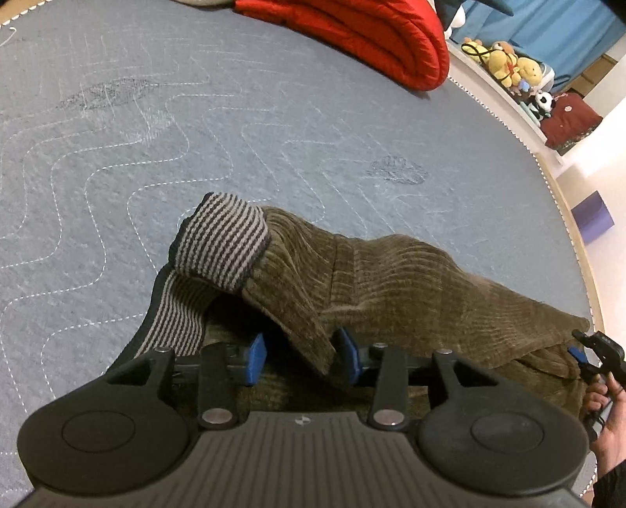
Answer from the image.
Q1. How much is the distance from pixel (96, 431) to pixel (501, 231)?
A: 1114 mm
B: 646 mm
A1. B

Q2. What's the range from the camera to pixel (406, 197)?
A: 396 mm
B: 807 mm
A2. A

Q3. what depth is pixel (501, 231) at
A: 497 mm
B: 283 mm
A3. A

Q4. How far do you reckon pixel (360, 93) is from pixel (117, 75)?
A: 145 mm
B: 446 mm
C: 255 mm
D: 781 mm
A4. B

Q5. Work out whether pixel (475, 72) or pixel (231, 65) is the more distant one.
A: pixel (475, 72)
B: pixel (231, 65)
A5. A

